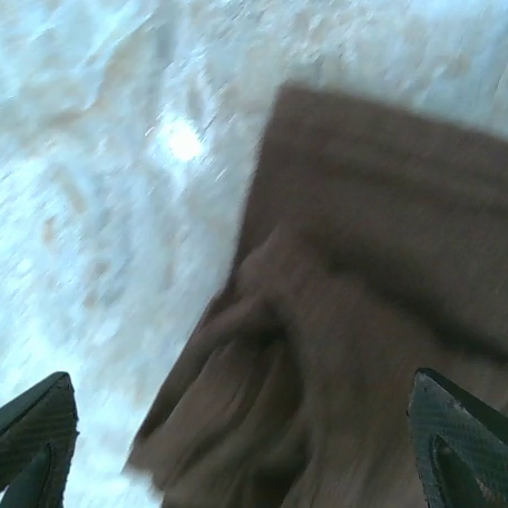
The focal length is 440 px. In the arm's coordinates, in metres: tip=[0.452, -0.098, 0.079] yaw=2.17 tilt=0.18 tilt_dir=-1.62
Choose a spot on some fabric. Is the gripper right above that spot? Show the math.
Fabric: pixel (410, 241)
Spot straight below the gripper: (269, 271)
Error right in the picture: about 0.048 m
Error up in the picture: about 0.012 m
Picture right, in the arm's axes = (cos(yaw), sin(yaw)) = (cos(2.17), sin(2.17)) = (-0.564, 0.826)
Picture up, in the arm's axes = (-sin(yaw), cos(yaw)) = (-0.826, -0.564)
Move = error right * picture right + error up * picture up = 0.048 * (-0.564, 0.826) + 0.012 * (-0.826, -0.564) = (-0.037, 0.033) m
Target = tip + move = (0.452, -0.098) + (-0.037, 0.033) = (0.415, -0.065) m
Length of the move = sqrt((-0.037)^2 + 0.033^2) = 0.050 m
Lined up (within 0.02 m)? 0.050 >= 0.02, so no
